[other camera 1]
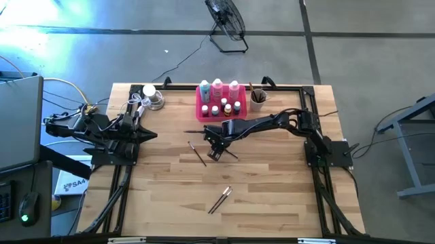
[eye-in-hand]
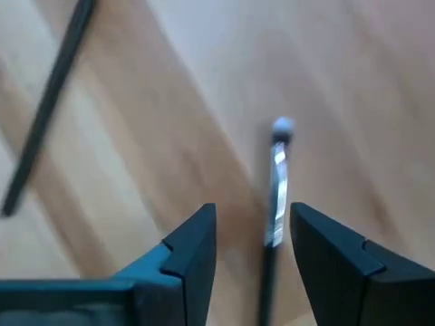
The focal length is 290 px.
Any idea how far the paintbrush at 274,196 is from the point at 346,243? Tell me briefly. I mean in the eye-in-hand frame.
Estimated: 2.1 inches.
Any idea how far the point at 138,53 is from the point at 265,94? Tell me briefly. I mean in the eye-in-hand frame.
roughly 2.2 inches
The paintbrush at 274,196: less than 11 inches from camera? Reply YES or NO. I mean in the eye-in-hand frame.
YES
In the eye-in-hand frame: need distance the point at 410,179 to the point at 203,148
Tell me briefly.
Best guess: 3.4 inches.
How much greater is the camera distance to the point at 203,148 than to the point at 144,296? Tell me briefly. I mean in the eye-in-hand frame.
by 3.5 inches
